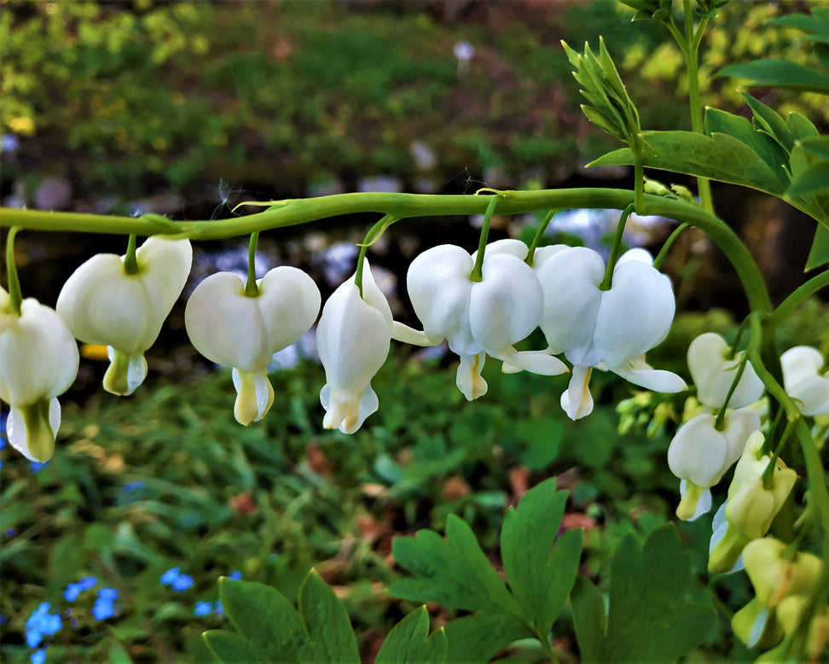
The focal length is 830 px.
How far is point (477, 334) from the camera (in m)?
0.129
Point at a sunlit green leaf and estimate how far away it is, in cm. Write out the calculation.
Pixel: (538, 555)
Edges: (538, 485), (542, 633)
Span in the image = √((542 - 538)² + (633 - 485)²) = 148 px
Real span ≈ 3.2 cm
Distance = focal length × real span / span in the image = 830 × 3.2 / 148 = 17.9 cm
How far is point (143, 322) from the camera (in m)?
0.127
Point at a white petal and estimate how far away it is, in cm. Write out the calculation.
Pixel: (571, 301)
Edges: (570, 247), (574, 364)
Span in the image = √((574 - 570)² + (364 - 247)²) = 117 px
Real span ≈ 1.8 cm
Distance = focal length × real span / span in the image = 830 × 1.8 / 117 = 12.8 cm
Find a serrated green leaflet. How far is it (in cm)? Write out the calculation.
Pixel: (702, 159)
Edges: (591, 162), (784, 183)
Span in the image = √((784 - 591)² + (183 - 162)²) = 194 px
Real span ≈ 3.0 cm
Distance = focal length × real span / span in the image = 830 × 3.0 / 194 = 12.8 cm
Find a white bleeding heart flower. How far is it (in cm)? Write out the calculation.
Pixel: (605, 318)
Edges: (569, 247), (644, 387)
Span in the image = √((644 - 569)² + (387 - 247)²) = 159 px
Real span ≈ 2.5 cm
Distance = focal length × real span / span in the image = 830 × 2.5 / 159 = 13.1 cm
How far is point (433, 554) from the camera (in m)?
0.193
